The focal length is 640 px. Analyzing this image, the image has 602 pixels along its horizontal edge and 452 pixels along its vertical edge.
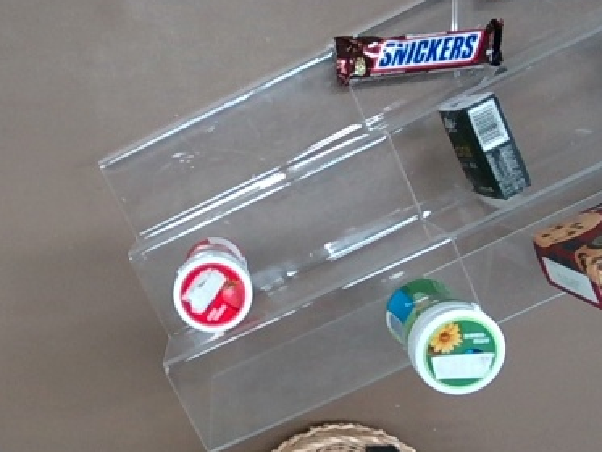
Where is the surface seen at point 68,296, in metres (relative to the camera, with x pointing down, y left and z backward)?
(0.064, 0.212, -0.565)

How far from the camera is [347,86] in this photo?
1.809 ft

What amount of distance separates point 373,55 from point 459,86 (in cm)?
8.8

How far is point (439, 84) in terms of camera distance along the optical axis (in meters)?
0.558

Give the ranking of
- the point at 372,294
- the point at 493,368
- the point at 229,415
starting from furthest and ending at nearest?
the point at 372,294 > the point at 229,415 > the point at 493,368

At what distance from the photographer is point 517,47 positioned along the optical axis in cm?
56.0

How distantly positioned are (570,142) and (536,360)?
0.643 feet

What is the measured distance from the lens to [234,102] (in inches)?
21.51

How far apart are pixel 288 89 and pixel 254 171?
0.249 ft

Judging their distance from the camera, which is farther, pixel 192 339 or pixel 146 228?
pixel 146 228

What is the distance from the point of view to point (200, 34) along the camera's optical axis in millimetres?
538

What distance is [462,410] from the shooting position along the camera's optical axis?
613mm

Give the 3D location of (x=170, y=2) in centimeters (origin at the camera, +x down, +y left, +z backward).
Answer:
(-18.8, 11.0, -53.2)

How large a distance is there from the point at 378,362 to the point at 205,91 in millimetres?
267

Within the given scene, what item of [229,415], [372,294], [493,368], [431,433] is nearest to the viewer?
[493,368]

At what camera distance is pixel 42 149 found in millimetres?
542

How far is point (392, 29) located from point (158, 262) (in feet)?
0.913

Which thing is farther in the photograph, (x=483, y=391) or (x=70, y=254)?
(x=483, y=391)

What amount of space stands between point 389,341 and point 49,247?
30.7 cm

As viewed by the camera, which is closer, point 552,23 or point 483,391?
point 552,23

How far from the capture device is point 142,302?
0.573 meters

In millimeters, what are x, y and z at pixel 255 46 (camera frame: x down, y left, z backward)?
(-153, 39, -543)

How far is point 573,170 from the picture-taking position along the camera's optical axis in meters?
0.572
